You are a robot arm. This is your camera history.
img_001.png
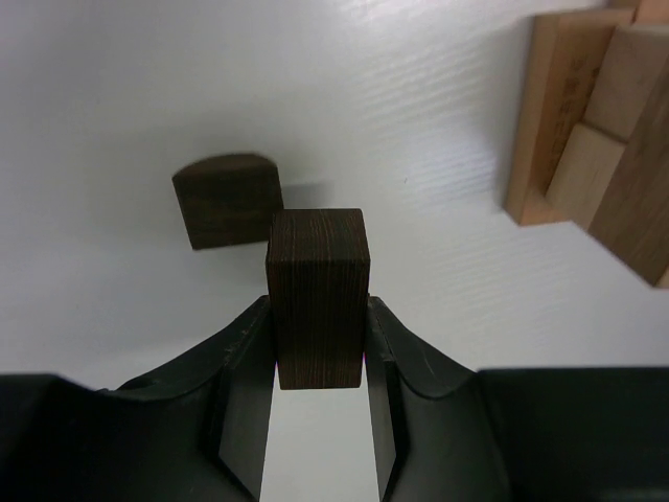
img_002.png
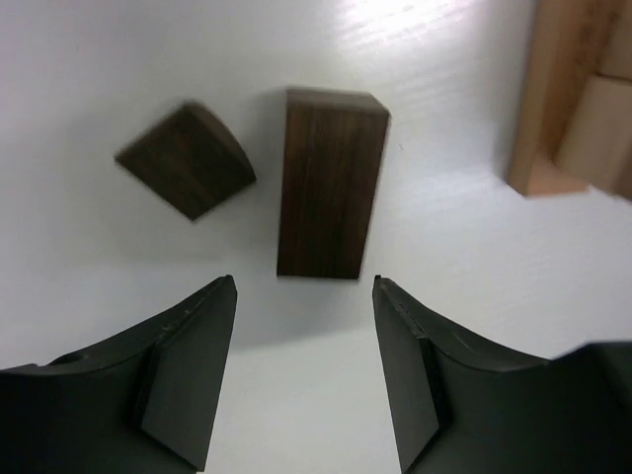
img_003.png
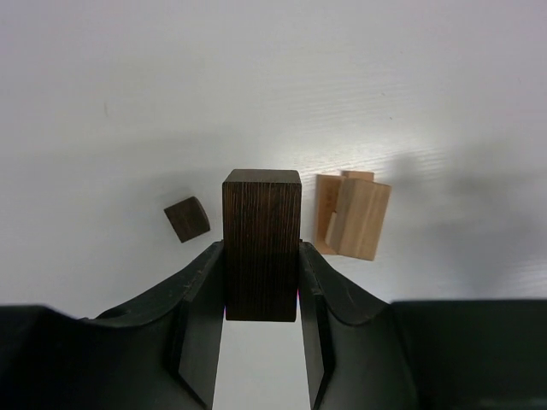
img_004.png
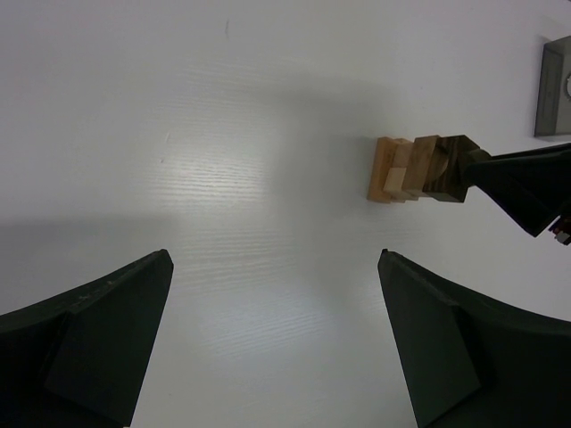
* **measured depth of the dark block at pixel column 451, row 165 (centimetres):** 34
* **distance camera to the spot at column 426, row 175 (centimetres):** 35
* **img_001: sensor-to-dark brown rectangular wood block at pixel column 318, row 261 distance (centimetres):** 11
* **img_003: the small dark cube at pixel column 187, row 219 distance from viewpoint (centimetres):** 30
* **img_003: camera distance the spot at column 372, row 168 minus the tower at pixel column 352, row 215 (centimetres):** 7
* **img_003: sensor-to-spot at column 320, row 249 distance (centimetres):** 32
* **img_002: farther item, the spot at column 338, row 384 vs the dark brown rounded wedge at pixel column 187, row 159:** spot at column 338, row 384
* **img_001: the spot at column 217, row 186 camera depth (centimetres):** 14
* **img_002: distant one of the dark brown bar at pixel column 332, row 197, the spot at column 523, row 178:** spot at column 523, row 178
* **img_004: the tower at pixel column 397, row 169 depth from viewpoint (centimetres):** 39
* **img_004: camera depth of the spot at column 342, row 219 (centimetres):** 40
